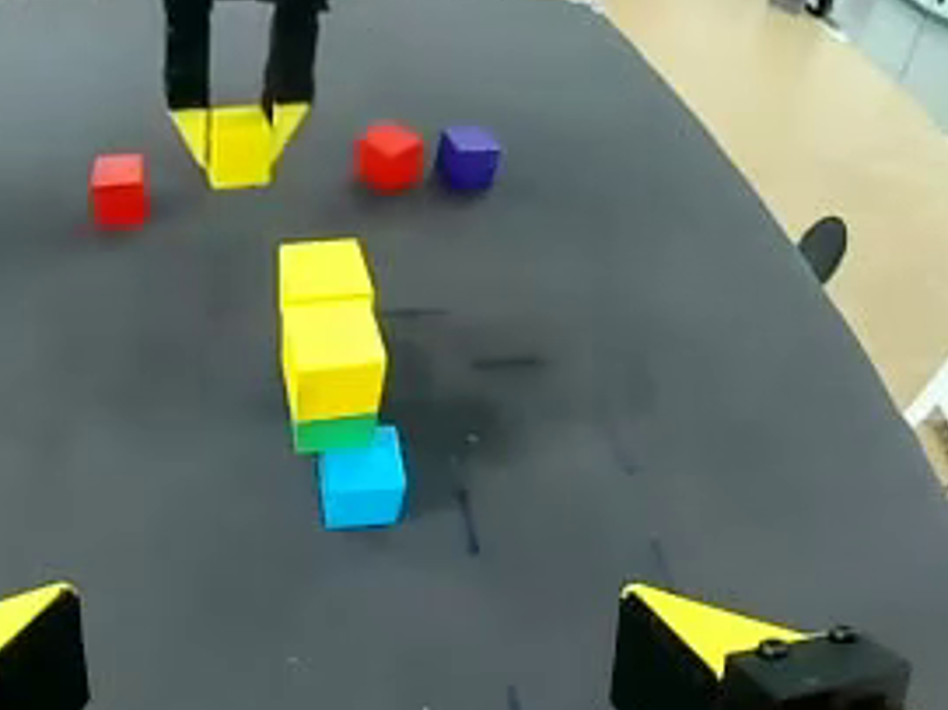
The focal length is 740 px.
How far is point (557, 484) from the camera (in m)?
0.323
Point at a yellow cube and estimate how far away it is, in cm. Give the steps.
Location: (334, 344)
Edges: (329, 306), (341, 417)
Size in pixels = √((341 - 329)² + (417 - 306)²) = 112 px
Real size ≈ 3.9 cm
Depth = focal length × real size / size in pixels = 740 × 3.9 / 112 = 25.8 cm
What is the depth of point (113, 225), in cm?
40.9
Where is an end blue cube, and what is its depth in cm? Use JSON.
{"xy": [365, 484], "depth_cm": 28.0}
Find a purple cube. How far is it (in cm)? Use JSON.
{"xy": [467, 152], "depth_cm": 45.0}
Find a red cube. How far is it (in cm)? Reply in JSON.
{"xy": [390, 155], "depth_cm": 44.0}
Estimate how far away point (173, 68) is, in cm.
32.4
